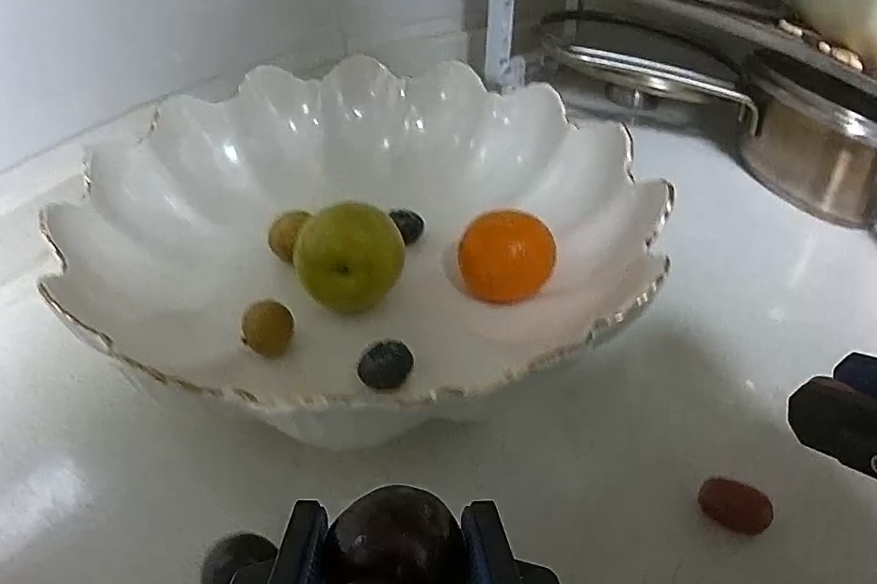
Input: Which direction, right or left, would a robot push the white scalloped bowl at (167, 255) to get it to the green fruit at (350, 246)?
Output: right
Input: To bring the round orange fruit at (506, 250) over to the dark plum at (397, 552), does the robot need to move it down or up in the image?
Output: down
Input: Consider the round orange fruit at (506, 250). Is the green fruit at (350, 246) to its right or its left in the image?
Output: left
